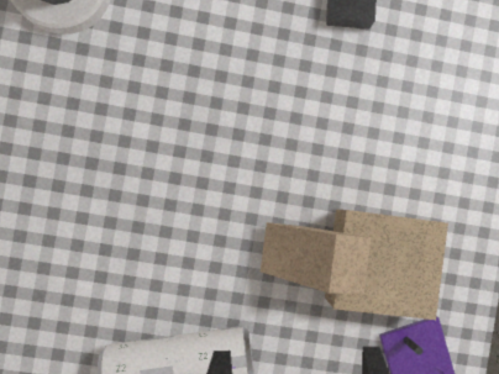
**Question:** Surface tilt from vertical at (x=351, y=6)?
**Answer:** about 90°

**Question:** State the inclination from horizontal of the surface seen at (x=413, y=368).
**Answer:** about 0°

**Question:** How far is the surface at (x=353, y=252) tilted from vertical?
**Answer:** about 58°

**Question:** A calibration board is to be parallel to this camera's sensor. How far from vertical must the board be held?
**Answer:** about 88°

